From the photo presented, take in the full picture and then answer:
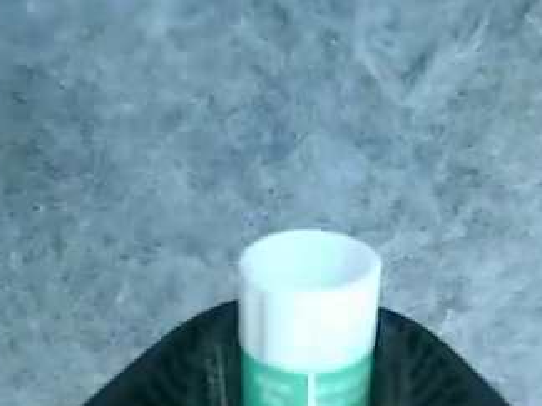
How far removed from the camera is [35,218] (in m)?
0.18

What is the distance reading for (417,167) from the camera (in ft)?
0.54

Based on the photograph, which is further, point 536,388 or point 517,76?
point 536,388

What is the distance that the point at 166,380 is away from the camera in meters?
0.11

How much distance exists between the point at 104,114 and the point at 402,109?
0.212 ft

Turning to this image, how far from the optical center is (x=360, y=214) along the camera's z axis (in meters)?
0.17

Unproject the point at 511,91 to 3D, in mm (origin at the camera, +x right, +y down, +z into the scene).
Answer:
(50, -24, 154)

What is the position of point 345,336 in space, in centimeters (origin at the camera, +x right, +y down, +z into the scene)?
(1.1, 2.0, 11.2)

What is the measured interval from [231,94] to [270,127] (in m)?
0.01

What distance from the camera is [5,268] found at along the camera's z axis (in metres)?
0.19

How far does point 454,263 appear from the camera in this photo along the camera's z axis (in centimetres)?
17.5

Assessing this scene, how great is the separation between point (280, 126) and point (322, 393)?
68 millimetres

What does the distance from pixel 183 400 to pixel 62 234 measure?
0.288 feet

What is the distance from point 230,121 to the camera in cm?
16.5

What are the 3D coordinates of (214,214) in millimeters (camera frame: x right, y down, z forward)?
(-13, 3, 177)

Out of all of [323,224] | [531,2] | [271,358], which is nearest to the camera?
[271,358]

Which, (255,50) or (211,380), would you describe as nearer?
(211,380)

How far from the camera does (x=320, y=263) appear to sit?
11.5cm

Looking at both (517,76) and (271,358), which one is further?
(517,76)

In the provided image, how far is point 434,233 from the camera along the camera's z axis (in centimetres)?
17.2

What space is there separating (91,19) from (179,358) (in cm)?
7.9

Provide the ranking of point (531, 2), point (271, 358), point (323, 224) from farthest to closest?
point (323, 224), point (531, 2), point (271, 358)

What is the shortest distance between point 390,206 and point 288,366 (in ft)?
0.22
